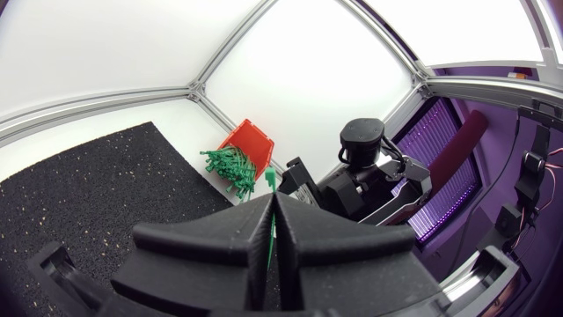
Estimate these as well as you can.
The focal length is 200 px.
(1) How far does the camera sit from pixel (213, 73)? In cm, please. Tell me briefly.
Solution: The depth is 81.4 cm.
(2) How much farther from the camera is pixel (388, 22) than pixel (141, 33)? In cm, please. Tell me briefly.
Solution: The gap is 22.4 cm.
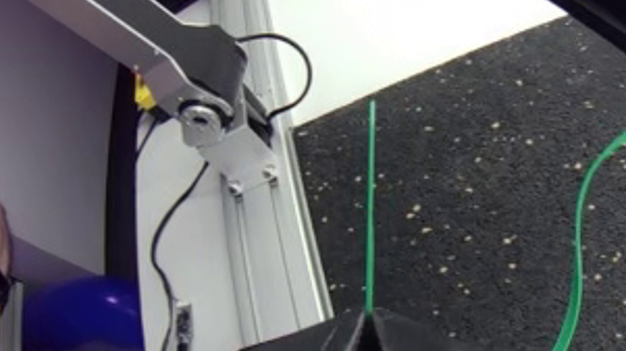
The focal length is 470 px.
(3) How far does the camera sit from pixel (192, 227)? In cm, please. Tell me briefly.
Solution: The depth is 51.8 cm.
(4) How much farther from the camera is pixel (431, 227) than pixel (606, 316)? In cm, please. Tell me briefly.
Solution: The gap is 9.8 cm.
